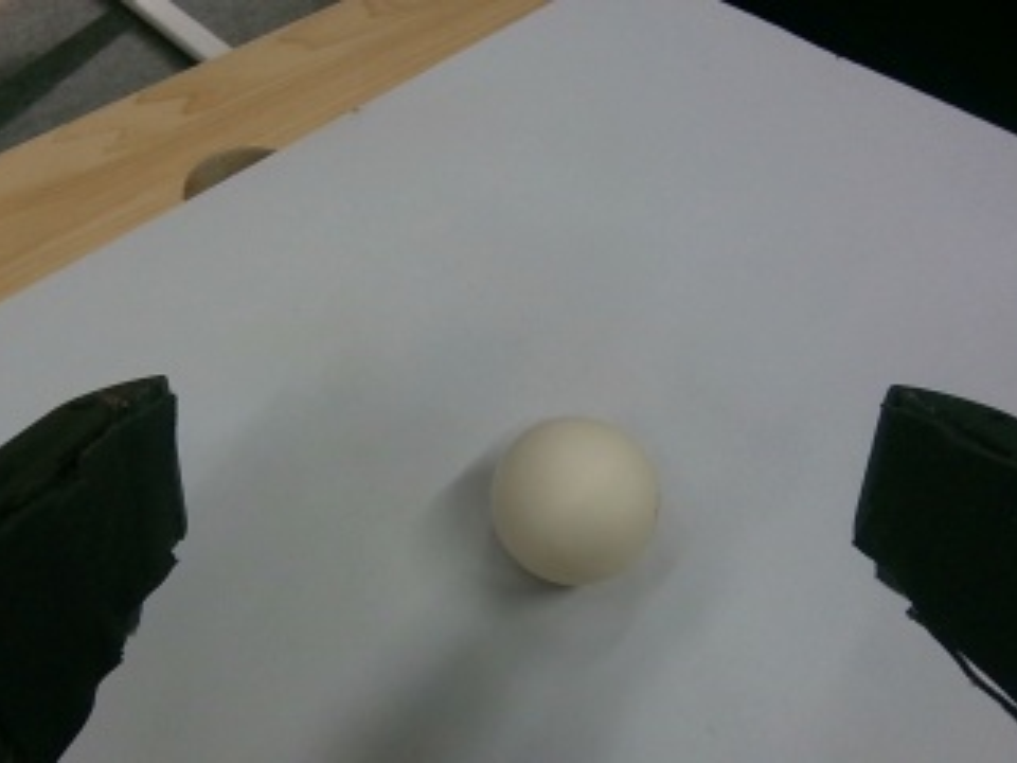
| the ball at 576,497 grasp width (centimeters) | 4 |
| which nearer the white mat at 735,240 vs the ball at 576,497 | ball |
